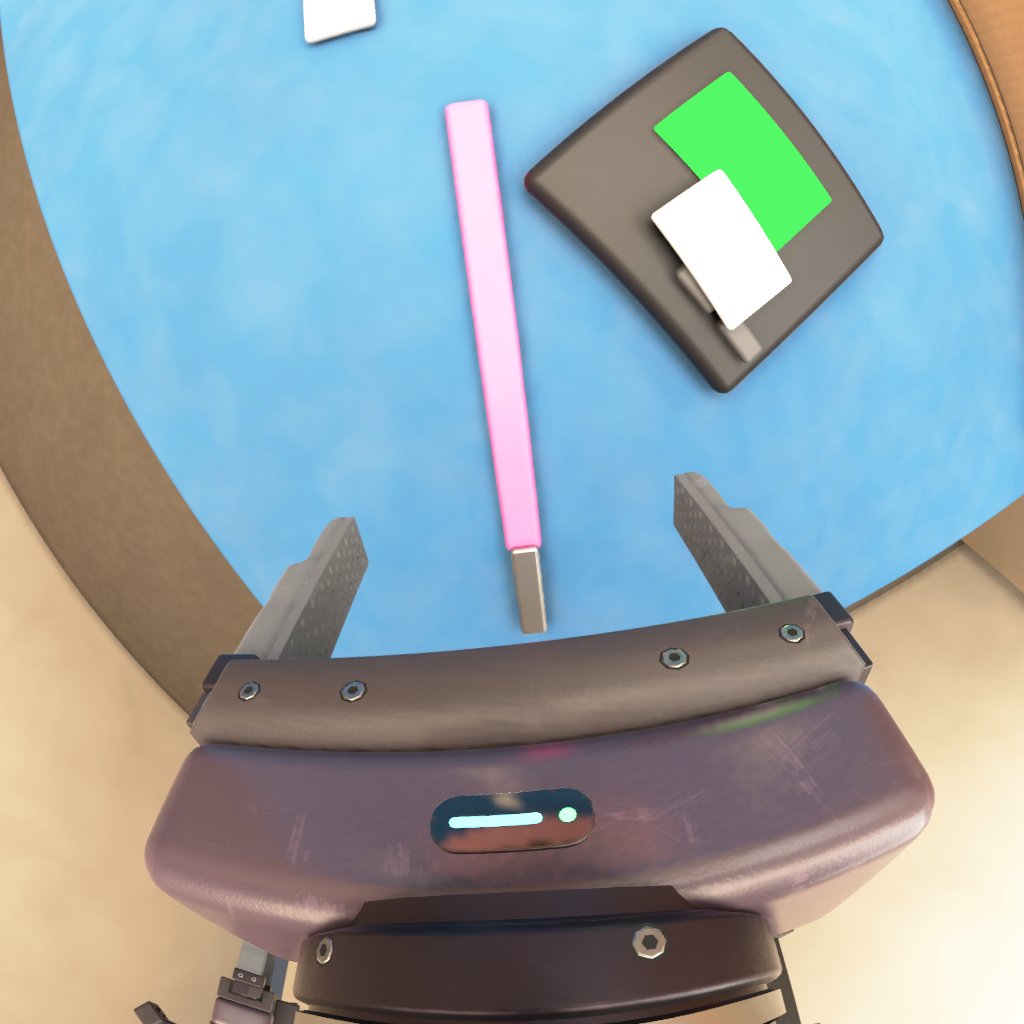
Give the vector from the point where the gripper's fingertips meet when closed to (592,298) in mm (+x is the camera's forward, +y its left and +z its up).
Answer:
(70, -41, 115)

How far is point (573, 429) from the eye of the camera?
26.8cm

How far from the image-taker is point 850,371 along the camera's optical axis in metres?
0.249

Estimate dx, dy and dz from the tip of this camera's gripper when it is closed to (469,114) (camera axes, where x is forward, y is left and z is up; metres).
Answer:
(0.017, 0.022, 0.199)

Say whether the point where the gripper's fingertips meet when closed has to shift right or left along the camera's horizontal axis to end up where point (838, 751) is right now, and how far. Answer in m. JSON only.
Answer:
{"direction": "right", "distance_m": 0.040}

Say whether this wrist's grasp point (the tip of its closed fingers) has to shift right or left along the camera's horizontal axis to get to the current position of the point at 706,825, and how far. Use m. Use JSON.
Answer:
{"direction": "right", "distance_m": 0.020}

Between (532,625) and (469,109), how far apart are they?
0.310m

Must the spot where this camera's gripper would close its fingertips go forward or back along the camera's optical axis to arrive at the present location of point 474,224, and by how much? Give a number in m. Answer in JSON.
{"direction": "forward", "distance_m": 0.045}

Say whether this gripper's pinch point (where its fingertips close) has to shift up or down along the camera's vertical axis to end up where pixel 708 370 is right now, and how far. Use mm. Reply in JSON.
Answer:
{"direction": "up", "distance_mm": 79}

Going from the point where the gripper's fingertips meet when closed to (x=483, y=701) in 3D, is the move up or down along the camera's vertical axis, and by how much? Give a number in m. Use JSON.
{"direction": "down", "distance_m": 0.025}

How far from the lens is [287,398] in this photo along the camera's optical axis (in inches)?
10.01

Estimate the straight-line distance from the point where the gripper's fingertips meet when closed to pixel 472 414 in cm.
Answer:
11.6

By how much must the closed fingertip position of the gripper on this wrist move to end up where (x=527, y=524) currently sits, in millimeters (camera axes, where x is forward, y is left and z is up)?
(122, -8, -5)

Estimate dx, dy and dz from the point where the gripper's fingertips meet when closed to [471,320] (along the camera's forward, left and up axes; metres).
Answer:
(0.075, 0.023, 0.103)

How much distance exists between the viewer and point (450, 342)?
0.244m

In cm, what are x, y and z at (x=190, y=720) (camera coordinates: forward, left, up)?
(7.8, 6.6, -4.3)

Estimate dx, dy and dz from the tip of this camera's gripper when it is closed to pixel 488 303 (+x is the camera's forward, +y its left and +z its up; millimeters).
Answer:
(64, 13, 108)

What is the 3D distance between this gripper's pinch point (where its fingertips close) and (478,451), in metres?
0.117

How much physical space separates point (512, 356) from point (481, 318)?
0.026 meters
